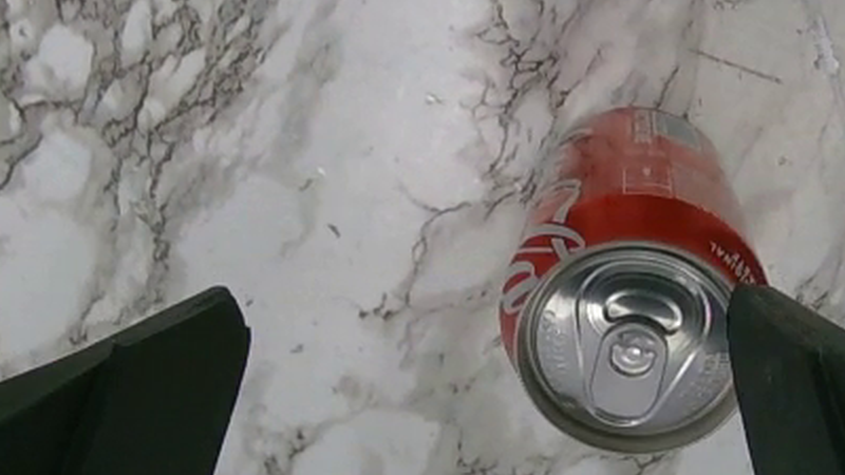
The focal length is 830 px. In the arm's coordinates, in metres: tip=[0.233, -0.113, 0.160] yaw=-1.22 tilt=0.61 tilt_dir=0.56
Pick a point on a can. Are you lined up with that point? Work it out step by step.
Can: at (632, 254)
Where the gripper would land, going straight down: (529, 206)
Error right in the image: about 0.026 m
Error up in the image: about -0.002 m
Image right, in the arm's axes = (cos(yaw), sin(yaw)) = (cos(-1.22), sin(-1.22)) = (0.344, -0.939)
Image up, in the arm's axes = (-sin(yaw), cos(yaw)) = (0.939, 0.344)
Move = error right * image right + error up * image up = 0.026 * (0.344, -0.939) + (-0.002) * (0.939, 0.344) = (0.007, -0.025) m
Goal = tip + move = (0.233, -0.113) + (0.007, -0.025) = (0.240, -0.138) m
Length of the move = sqrt(0.007^2 + (-0.025)^2) = 0.026 m
Lined up (within 0.02 m)? 0.026 >= 0.02, so no
